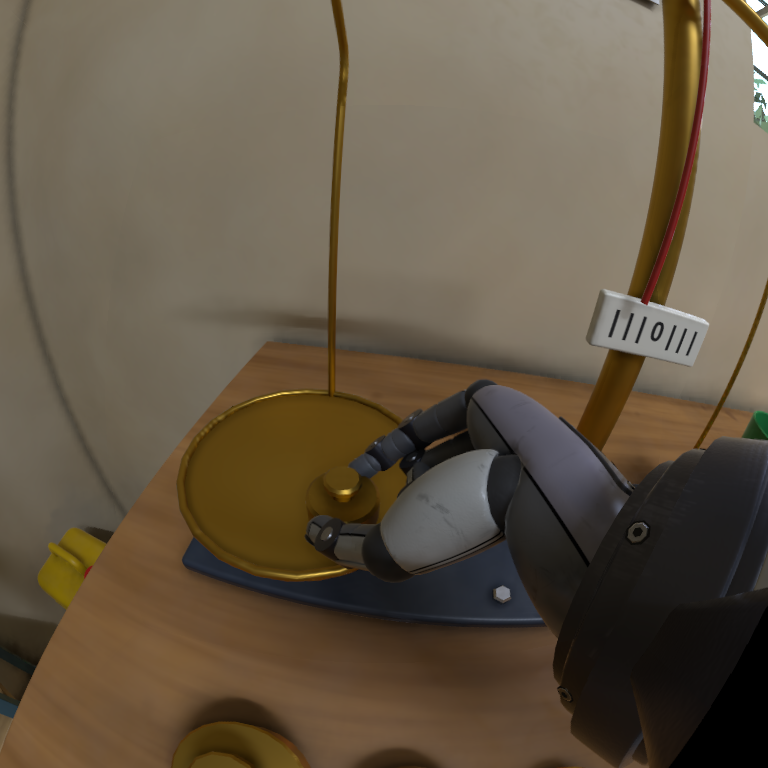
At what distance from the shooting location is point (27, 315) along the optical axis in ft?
1.777

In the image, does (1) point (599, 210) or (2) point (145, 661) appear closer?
(2) point (145, 661)

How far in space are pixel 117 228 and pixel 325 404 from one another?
519 mm

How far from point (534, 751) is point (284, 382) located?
0.429 meters

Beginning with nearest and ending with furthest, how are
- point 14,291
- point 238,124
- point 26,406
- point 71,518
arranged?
1. point 238,124
2. point 14,291
3. point 26,406
4. point 71,518

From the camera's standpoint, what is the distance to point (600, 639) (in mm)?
34

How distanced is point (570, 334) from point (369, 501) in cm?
42.7

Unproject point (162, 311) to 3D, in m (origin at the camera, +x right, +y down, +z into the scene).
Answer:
(-0.379, -0.124, 0.519)

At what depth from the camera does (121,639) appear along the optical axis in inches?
5.73

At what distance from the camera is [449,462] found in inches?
3.35

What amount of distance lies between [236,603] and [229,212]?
463 mm

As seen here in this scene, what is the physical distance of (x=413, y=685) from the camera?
15.7 cm

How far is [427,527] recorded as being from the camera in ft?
0.259

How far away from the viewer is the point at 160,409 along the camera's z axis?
64.4cm

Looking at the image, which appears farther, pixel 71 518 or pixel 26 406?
pixel 71 518

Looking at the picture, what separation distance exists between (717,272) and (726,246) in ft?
0.149

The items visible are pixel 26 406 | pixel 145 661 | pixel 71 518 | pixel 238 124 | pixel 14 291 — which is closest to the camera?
pixel 145 661

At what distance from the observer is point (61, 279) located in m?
0.505

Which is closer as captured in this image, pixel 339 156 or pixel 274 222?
pixel 339 156

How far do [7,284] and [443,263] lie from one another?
0.946 metres

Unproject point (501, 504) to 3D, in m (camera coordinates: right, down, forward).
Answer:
(0.026, 0.027, 0.073)

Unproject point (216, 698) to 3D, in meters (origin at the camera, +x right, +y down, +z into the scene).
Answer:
(-0.098, 0.184, 0.133)

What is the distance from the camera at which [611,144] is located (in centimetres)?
30.7
